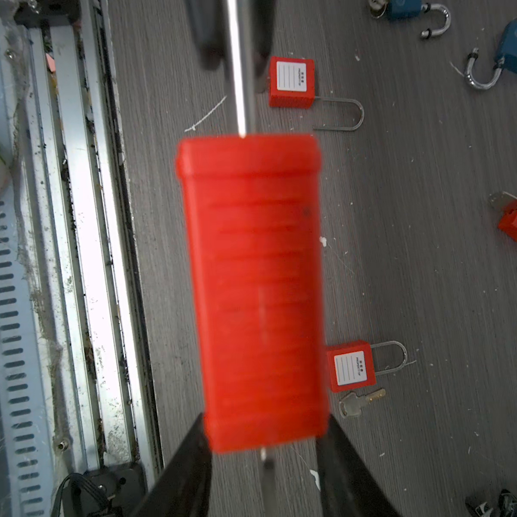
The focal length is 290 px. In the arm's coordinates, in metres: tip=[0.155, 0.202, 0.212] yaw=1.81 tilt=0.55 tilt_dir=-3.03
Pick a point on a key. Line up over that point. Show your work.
Key: at (353, 403)
Where the gripper would land: (250, 330)
Error right in the picture ≈ 0.107 m
Error up in the picture ≈ -0.071 m
Picture right, in the arm's axes = (cos(yaw), sin(yaw)) = (cos(1.81), sin(1.81)) = (-0.237, 0.972)
Picture up, in the arm's axes = (-sin(yaw), cos(yaw)) = (-0.972, -0.237)
Move = error right · picture right + error up · picture up = 0.107 · (-0.237, 0.972) + (-0.071) · (-0.972, -0.237) = (0.044, 0.121) m
Goal = tip + move = (0.155, 0.202) + (0.044, 0.121) = (0.199, 0.323) m
Length of the move = √(0.044² + 0.121²) = 0.129 m
Lined up already (within 0.02 m)? 0.129 ≥ 0.02, so no
